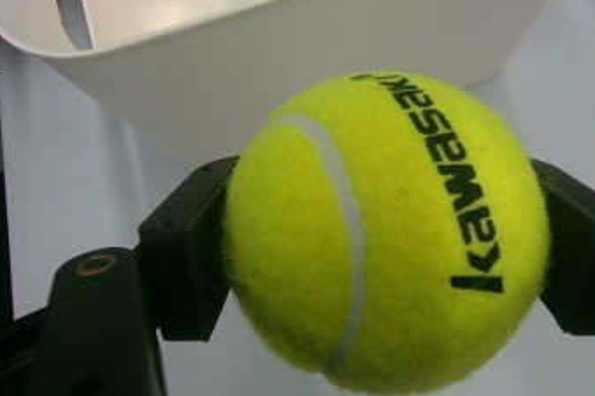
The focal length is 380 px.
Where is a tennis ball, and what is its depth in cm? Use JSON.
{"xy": [388, 232], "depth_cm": 6.3}
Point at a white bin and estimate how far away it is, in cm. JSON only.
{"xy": [213, 44], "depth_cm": 14.2}
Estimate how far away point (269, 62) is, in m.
0.163
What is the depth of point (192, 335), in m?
0.078
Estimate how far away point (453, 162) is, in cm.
6.7
